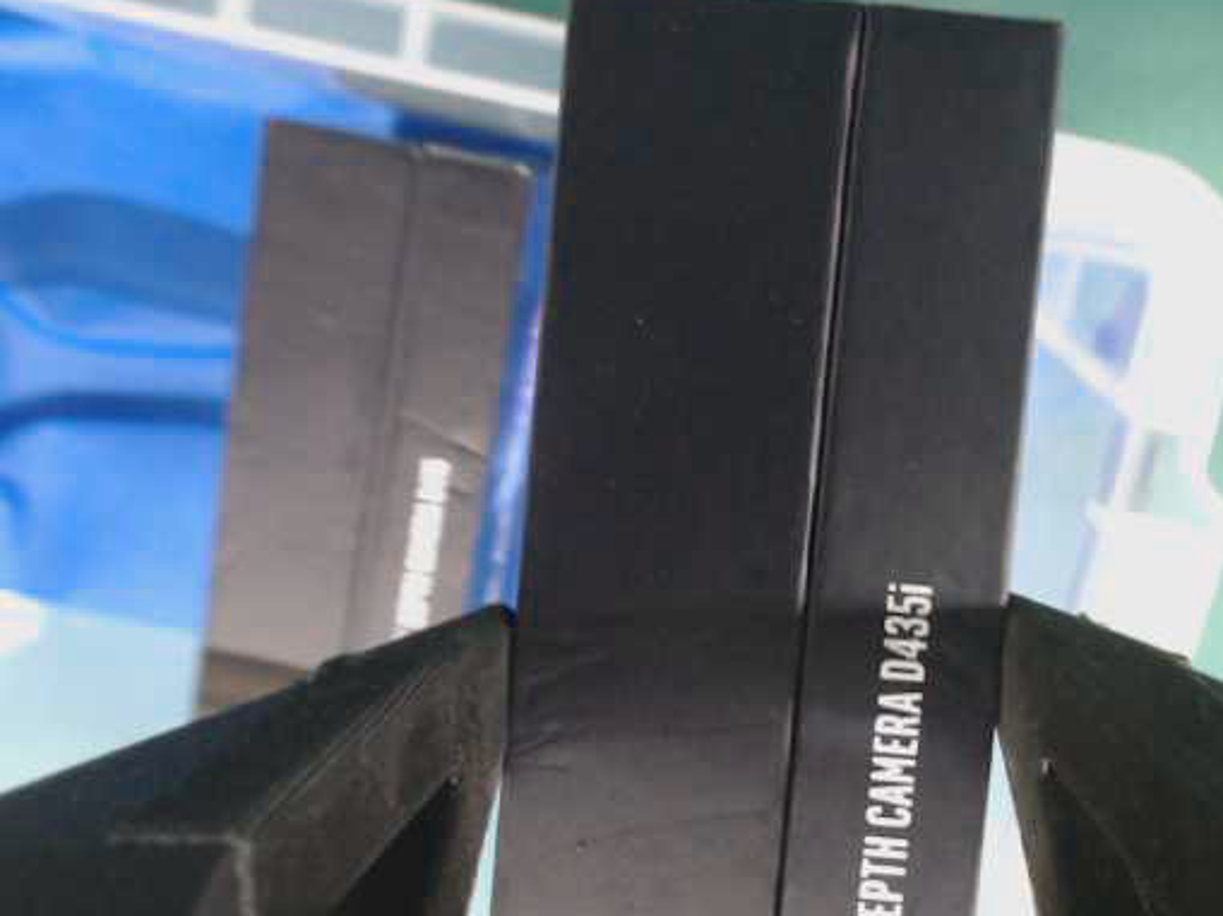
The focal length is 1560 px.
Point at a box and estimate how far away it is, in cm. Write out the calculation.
Position in the image: (388, 256)
Edges: (232, 413), (491, 448)
Apparent size = sqrt((491 - 232)**2 + (448 - 413)**2) = 261 px
Real size ~ 5.5 cm
Depth = focal length * real size / apparent size = 1560 * 5.5 / 261 = 32.9 cm
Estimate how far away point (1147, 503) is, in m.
0.279
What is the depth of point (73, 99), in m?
0.410
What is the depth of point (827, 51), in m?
0.137
